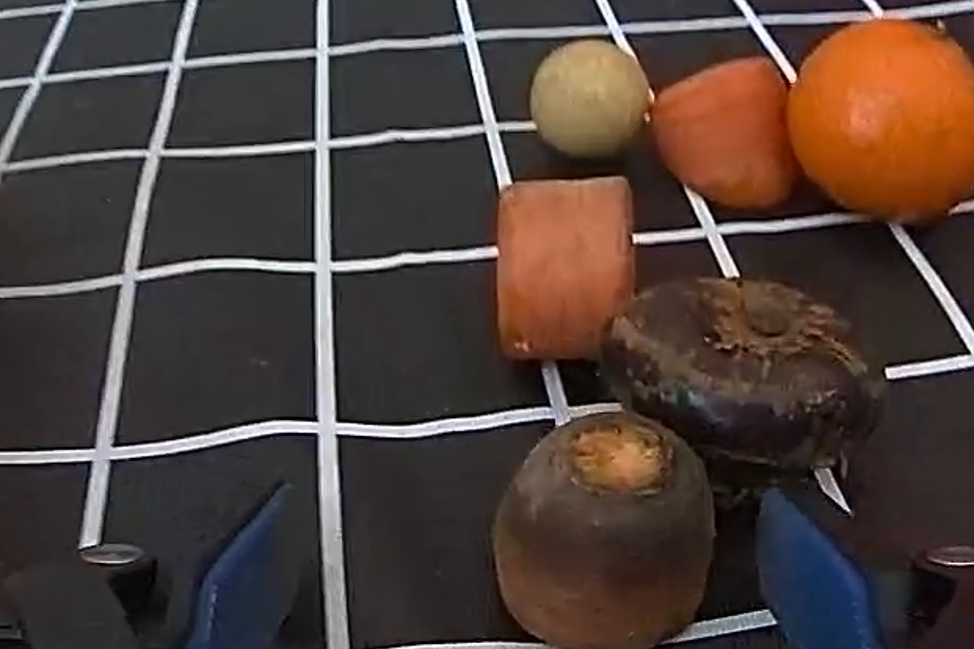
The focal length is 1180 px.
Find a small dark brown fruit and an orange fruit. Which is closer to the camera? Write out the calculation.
Small dark brown fruit: at (604, 525), depth ≈ 14.7 cm
Orange fruit: at (891, 108), depth ≈ 22.2 cm
Compare the depths: 14.7 < 22.2
Closer: small dark brown fruit
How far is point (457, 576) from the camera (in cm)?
16.7
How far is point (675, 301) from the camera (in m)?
0.18
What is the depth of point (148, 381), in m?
0.20
